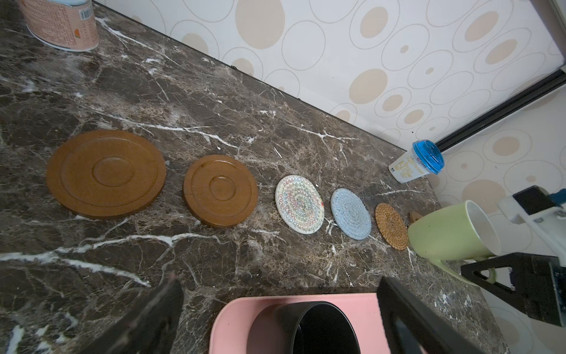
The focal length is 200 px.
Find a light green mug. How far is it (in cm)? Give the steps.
Position in the image: (450, 232)
Edge pixels: (436, 265), (479, 206)
Span in the image = √((479 − 436)² + (265 − 206)²) = 73 px
Actual span ≈ 11.9 cm
Depth = focal length × actual span / span in the image = 200 × 11.9 / 73 = 32.6 cm
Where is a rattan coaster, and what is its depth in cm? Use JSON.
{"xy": [392, 227], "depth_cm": 46.9}
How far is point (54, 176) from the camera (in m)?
0.206
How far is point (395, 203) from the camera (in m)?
0.535
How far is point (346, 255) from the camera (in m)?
0.367
